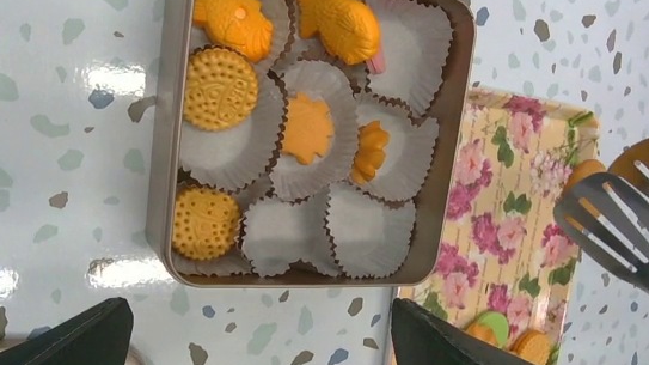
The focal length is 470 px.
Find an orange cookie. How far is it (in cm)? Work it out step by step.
Pixel: (207, 214)
Endpoints: (203, 260), (209, 190)
Size in pixels = √((209 - 203)² + (260 - 190)²) = 70 px
Real size ≈ 4.4 cm
Depth = focal length × real size / size in pixels = 470 × 4.4 / 70 = 29.5 cm
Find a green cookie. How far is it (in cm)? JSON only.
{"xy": [490, 318], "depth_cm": 41.4}
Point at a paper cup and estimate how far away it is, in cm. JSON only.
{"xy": [371, 232], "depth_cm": 35.4}
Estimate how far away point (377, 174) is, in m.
0.33
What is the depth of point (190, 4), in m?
0.22
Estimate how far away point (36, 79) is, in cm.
24.6
